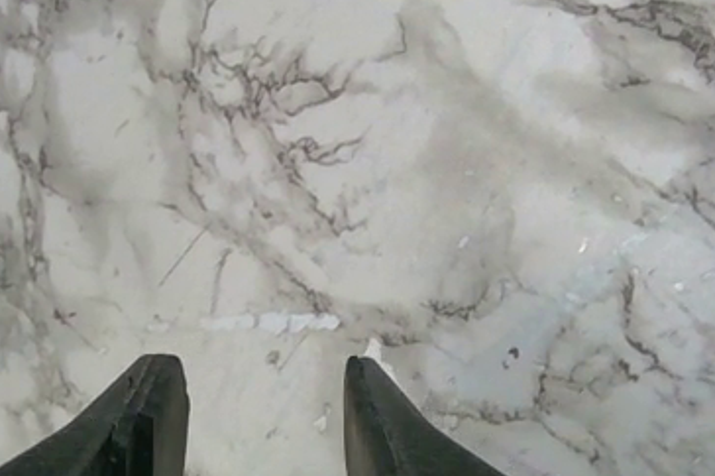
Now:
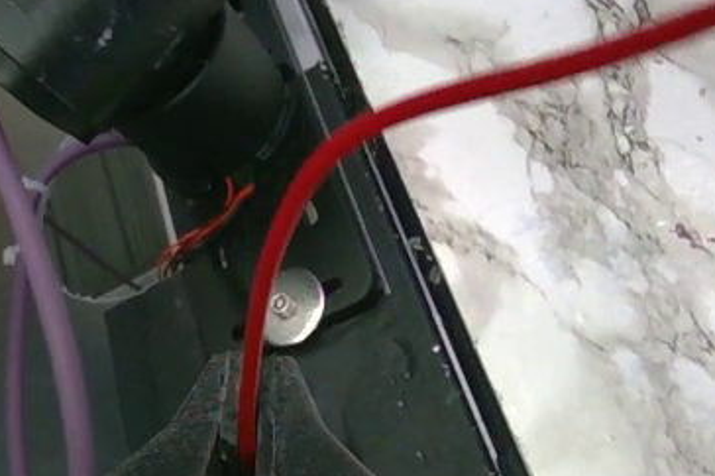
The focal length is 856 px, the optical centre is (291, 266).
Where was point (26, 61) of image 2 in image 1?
out of view
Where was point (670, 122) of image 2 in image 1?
[53, 237]
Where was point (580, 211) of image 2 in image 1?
[10, 318]
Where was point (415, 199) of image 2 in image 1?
out of view
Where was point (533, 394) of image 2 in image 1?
out of view
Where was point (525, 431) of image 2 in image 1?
out of view
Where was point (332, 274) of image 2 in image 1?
out of view
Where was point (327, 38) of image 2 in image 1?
out of view
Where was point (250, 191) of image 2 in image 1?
out of view
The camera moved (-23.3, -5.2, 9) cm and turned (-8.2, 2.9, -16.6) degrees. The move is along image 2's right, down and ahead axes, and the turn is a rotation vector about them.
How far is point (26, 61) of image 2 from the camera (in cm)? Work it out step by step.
Same point in image 1: out of view, so can't triangulate
Depth by eye ≈ 22.8 cm
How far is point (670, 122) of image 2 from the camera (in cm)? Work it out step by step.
Same point in image 1: (53, 237)
Lens distortion: small
Without the rotation = (53, 237) rotated by (8.2, -2.9, 16.6) degrees = (38, 37)
Shift in x = 38 − 670 = -632 px
Pixels from centre = 38 − 291 = -253 px
Depth = (focal length × move right − pixels from centre × move ahead) / shift = (856 × (-23.3) − (-253) × 9) / (-632) = (-19944.8 − (-2277)) / (-632) = -17667.8 / (-632) = 28.0 cm
